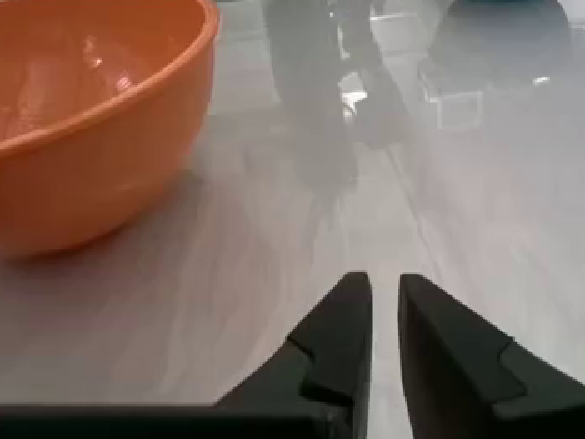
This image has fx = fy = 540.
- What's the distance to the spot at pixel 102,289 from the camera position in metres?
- 0.276 meters
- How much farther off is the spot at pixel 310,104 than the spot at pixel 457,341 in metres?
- 0.327 meters
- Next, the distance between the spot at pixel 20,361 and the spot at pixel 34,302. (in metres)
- 0.036 meters
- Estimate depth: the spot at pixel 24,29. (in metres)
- 0.371 meters
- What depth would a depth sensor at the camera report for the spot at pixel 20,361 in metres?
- 0.246 meters
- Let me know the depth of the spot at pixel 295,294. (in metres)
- 0.259 meters
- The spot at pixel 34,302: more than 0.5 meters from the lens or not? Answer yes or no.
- No
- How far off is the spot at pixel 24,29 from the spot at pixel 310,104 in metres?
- 0.203 meters
